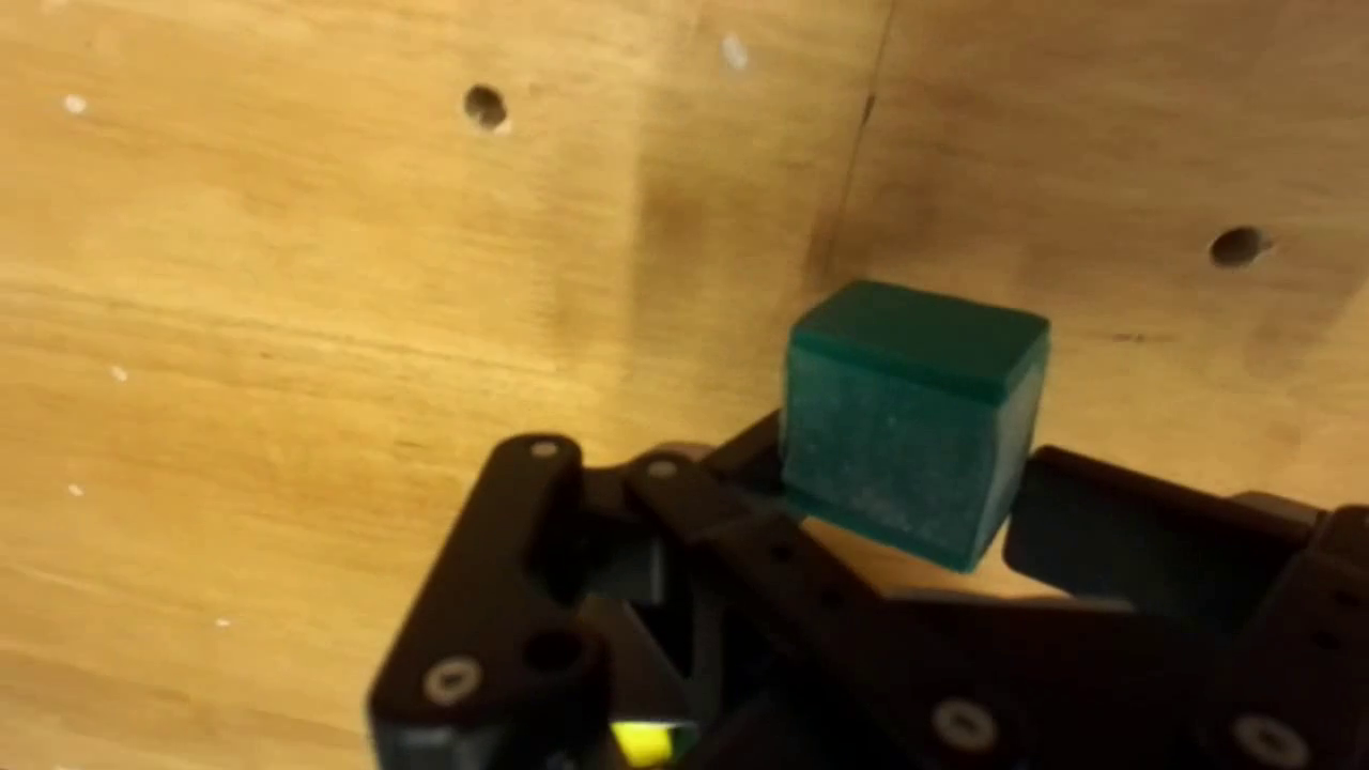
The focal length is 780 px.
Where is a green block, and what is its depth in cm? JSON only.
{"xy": [914, 367], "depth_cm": 12.1}
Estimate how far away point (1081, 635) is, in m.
0.09
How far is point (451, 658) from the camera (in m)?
0.08
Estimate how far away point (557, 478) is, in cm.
11.6
